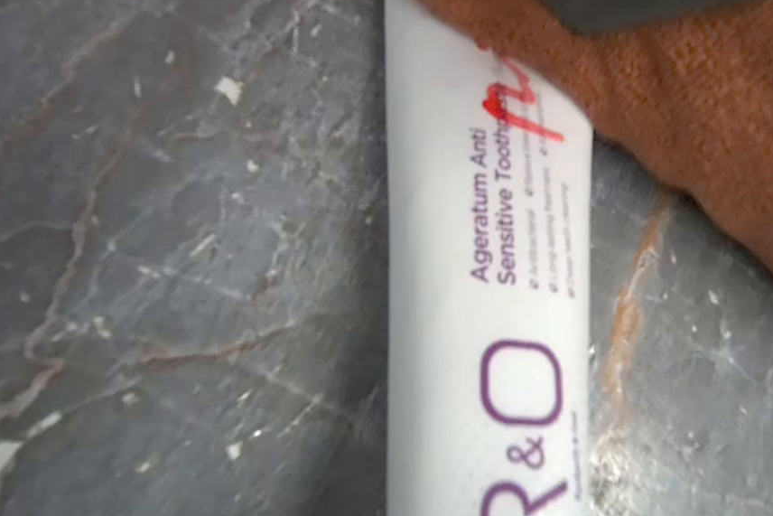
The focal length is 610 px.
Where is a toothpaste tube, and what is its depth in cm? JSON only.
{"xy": [488, 137], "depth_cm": 10.2}
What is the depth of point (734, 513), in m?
0.124
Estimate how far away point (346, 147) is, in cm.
11.6
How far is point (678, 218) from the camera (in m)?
0.138
